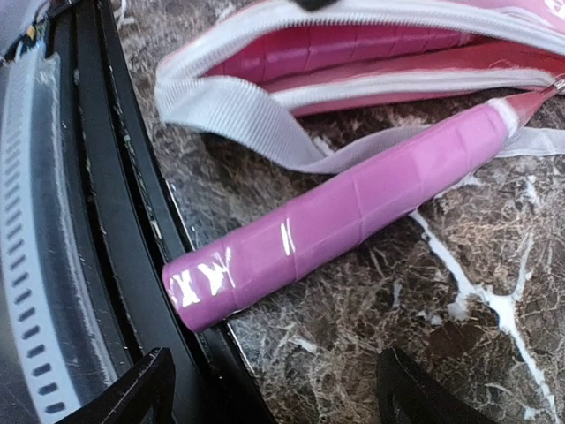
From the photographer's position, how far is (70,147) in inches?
6.28

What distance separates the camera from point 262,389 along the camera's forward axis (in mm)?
108

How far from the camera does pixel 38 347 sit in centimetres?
11.7

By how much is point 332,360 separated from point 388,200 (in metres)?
0.066

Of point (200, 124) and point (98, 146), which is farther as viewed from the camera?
point (98, 146)

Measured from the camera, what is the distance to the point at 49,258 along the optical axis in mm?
133

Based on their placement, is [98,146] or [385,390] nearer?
[385,390]

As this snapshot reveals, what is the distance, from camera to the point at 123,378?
0.227 ft

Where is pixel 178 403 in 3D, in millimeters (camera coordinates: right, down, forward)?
(-41, 82, 108)

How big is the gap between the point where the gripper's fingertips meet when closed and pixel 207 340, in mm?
37

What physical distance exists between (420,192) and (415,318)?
2.07 inches

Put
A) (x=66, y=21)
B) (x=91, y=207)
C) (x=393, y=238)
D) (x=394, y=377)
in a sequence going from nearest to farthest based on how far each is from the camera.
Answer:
(x=394, y=377)
(x=393, y=238)
(x=91, y=207)
(x=66, y=21)

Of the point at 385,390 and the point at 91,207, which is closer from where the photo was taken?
the point at 385,390

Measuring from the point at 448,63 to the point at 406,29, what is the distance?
32 mm

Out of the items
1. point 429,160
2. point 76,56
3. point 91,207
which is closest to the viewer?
point 429,160

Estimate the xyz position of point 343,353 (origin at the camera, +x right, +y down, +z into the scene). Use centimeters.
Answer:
(2.8, 5.7, 11.0)

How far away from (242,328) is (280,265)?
1.47 inches

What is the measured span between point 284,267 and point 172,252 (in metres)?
0.058

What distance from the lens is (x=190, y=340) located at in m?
0.117

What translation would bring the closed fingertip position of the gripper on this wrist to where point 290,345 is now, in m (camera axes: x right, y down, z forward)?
(0.006, 0.002, 0.020)

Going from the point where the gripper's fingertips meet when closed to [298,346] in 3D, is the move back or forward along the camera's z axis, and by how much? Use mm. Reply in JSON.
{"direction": "forward", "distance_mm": 20}

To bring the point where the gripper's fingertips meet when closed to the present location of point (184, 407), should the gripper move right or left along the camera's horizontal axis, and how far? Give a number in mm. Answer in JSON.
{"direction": "left", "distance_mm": 39}

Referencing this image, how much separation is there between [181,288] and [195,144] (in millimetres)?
80

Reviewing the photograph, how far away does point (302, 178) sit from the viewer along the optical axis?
0.450 ft

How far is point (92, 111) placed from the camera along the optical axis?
16.8cm

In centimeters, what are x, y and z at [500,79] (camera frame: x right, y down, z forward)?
(12.4, -7.3, 12.3)

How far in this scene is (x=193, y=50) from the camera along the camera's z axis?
94 millimetres
